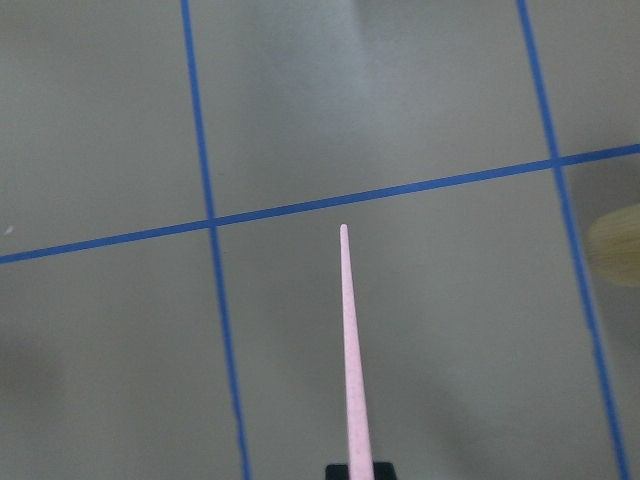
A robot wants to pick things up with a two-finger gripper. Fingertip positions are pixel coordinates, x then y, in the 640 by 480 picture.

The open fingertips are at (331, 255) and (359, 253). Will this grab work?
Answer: Yes

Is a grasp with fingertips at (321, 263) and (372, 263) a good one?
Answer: Yes

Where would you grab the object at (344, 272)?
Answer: [[332, 261], [360, 260]]

